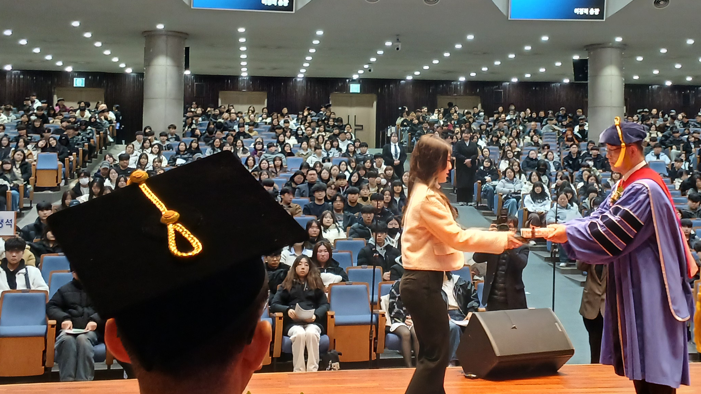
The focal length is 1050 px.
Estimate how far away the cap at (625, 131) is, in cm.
593.0
